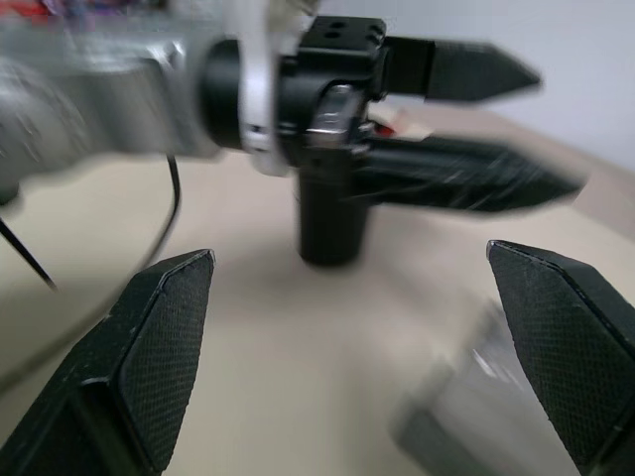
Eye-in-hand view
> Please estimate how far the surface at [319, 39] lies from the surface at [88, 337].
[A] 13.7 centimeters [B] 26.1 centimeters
[A]
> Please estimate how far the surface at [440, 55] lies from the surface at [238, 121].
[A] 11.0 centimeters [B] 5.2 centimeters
[A]
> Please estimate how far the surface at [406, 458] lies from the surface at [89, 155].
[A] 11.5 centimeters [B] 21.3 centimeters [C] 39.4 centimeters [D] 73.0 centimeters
[B]
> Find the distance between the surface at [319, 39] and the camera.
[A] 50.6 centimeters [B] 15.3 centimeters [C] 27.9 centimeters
[B]
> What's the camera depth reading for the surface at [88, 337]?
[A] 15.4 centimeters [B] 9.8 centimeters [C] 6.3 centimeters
[C]
